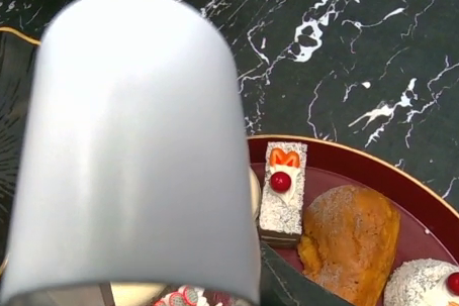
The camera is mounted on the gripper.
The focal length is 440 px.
**Question:** From the tips of the fingers, how far is it to the red plate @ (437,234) in cm? Digits only.
**Answer:** 21.2

